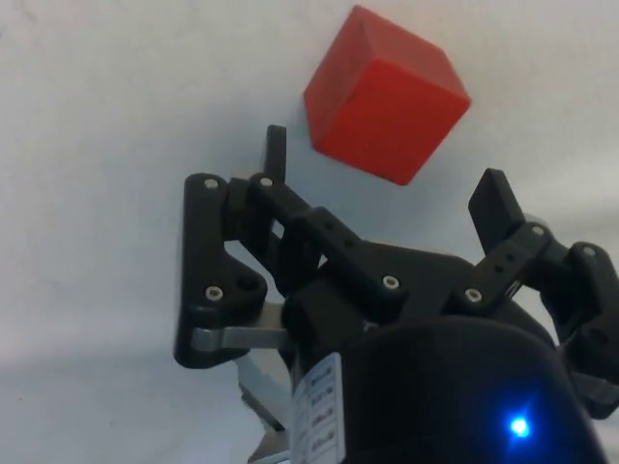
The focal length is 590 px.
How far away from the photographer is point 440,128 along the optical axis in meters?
0.249

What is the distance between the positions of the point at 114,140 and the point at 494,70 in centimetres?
19.1

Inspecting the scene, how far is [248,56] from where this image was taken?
27.2cm

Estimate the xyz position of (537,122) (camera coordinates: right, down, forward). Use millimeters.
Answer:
(119, -64, 313)

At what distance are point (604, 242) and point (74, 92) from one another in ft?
1.050

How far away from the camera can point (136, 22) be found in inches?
10.13

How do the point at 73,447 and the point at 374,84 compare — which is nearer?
the point at 374,84

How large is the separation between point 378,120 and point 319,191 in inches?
3.67

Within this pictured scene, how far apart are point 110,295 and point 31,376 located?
105mm

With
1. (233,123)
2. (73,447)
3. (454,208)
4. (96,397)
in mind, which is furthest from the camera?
(73,447)

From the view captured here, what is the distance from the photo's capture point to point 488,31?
27.6 centimetres

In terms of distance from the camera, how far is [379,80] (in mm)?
230

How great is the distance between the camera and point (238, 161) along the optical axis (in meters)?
0.311

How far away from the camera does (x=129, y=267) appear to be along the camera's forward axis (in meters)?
0.355

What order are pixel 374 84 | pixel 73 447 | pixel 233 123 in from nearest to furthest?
pixel 374 84
pixel 233 123
pixel 73 447

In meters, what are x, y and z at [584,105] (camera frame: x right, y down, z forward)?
(0.142, -0.071, 0.309)

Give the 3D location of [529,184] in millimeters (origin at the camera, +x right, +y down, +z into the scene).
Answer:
(126, -34, 341)

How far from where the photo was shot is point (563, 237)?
14.65 inches

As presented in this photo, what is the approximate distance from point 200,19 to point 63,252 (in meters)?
0.164

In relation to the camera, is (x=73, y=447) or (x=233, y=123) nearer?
(x=233, y=123)

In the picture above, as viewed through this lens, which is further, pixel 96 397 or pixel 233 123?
pixel 96 397

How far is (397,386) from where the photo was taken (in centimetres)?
11.1

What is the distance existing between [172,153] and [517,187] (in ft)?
0.639
